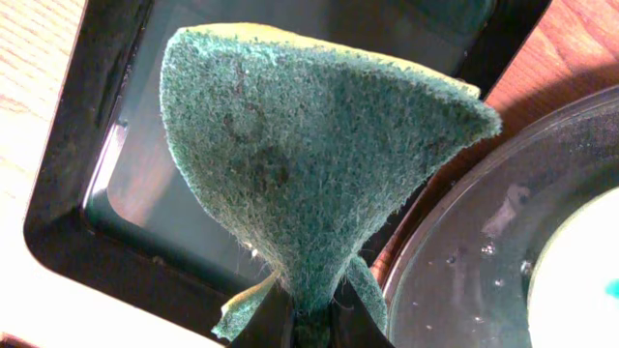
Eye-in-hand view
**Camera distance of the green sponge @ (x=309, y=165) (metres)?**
0.069

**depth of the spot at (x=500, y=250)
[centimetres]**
21.5

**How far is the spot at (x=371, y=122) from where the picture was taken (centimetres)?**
6.6

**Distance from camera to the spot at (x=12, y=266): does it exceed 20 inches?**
No.

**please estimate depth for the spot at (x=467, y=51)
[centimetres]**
18.1

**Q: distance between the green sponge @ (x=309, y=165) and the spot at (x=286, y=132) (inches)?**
0.3

